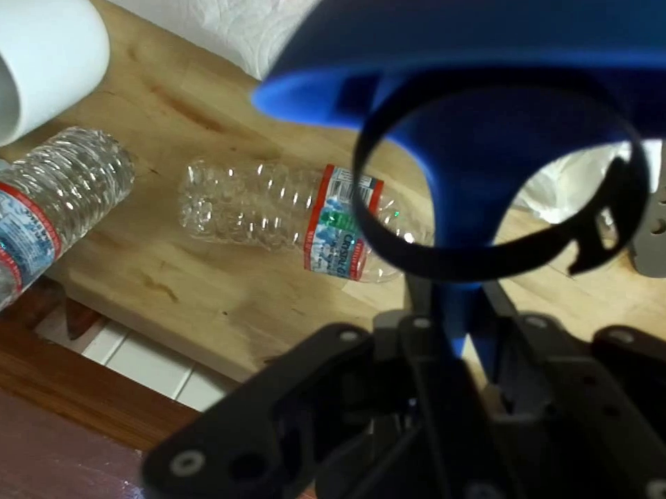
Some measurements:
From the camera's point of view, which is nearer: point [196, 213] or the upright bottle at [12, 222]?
upright bottle at [12, 222]

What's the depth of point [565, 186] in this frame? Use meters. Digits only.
0.293

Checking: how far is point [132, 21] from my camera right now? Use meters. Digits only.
0.334

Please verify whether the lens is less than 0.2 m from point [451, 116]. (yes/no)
Yes.

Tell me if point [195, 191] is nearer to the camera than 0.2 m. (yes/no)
No.

